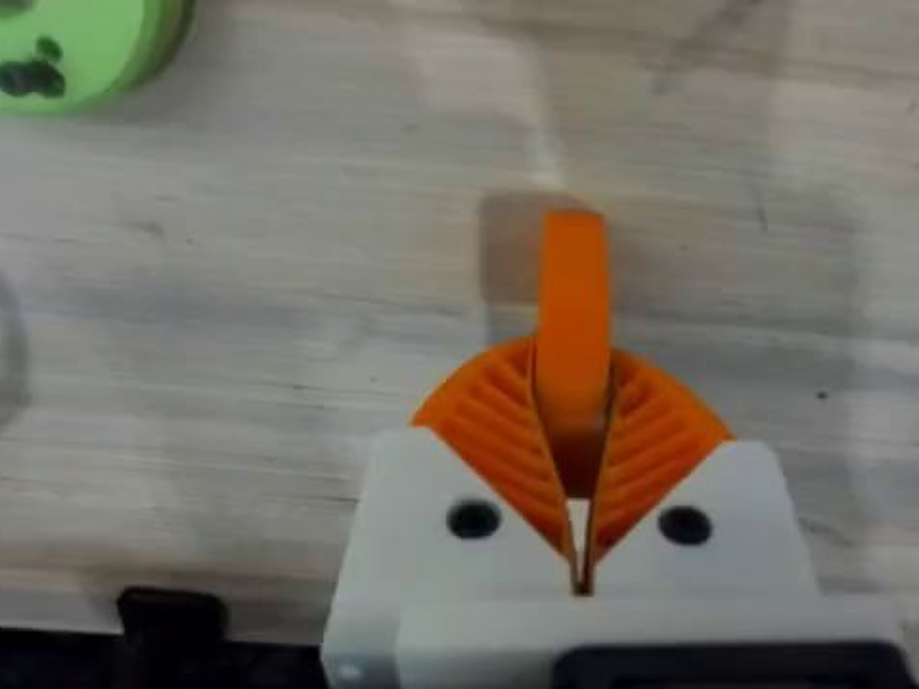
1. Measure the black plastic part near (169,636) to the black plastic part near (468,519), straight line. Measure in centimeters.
30.0cm.
